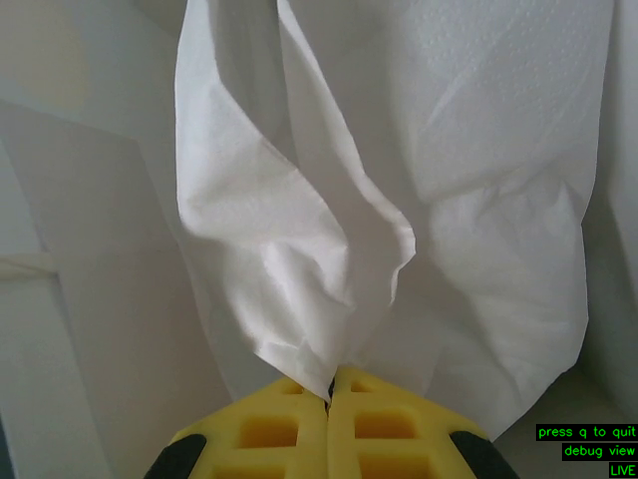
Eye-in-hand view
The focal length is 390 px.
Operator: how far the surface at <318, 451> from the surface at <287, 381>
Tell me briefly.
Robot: approx 2.2 cm
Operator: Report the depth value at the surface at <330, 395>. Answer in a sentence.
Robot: The camera is 8.1 cm from the surface at <330, 395>.
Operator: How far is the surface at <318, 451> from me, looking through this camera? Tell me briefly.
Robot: Around 6.2 cm.
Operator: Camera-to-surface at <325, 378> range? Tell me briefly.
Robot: Looks like 8.2 cm.
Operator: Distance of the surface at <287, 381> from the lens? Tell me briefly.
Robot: About 8.2 cm from the camera.
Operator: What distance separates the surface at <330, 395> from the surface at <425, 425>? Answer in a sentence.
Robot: It comes to 2.2 cm.
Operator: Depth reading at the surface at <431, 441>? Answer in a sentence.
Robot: The surface at <431, 441> sits about 6.2 cm away.
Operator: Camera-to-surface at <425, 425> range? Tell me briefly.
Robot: Approximately 6.6 cm.
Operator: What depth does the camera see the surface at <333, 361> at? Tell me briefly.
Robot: Approximately 8.4 cm.
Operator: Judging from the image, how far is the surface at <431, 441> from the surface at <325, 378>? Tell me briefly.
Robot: Roughly 2.6 cm in a straight line.
